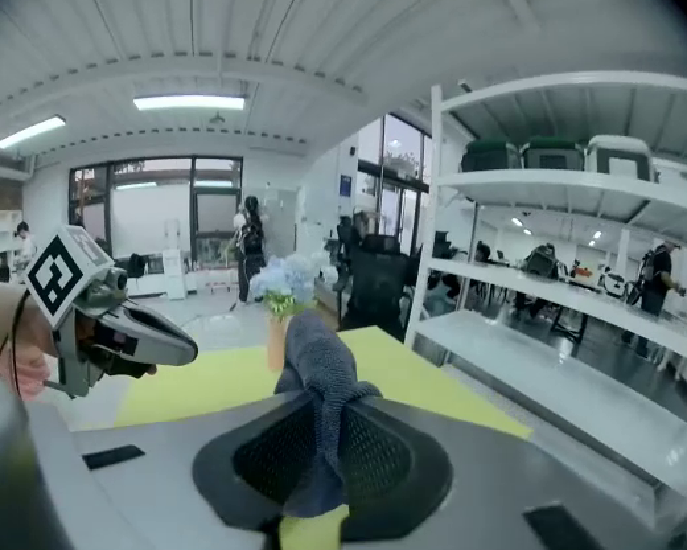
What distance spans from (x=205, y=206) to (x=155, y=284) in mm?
1735

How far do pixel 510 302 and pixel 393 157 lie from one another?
461.6cm

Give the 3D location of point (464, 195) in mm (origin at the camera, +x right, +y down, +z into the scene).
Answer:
(744, -499, 1121)

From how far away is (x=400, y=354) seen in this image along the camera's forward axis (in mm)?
603

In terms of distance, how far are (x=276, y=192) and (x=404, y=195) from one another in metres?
4.000

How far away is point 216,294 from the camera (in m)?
3.178

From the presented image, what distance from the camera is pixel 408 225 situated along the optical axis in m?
6.124

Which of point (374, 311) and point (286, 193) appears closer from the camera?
point (374, 311)

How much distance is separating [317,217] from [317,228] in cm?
53.8

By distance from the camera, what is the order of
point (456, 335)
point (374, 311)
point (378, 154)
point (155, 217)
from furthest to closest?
point (378, 154) → point (155, 217) → point (374, 311) → point (456, 335)

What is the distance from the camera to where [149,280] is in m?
2.664

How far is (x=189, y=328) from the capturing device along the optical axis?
2025 millimetres

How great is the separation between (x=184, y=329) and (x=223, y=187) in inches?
109.69

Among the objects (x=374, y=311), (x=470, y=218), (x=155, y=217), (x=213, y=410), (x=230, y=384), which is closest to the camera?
(x=213, y=410)

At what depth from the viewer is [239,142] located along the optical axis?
313.0 cm

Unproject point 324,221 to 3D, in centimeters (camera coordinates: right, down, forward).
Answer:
(-40.1, -115.5, 425.3)

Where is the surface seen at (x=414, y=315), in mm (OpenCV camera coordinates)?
(416, 231, 1133)

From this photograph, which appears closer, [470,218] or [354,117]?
[354,117]

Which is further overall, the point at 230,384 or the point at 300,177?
the point at 300,177

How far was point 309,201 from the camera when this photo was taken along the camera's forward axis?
4051 millimetres

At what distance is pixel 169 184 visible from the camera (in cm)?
281.4

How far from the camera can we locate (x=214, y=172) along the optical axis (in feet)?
10.523

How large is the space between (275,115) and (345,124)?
1.082 meters
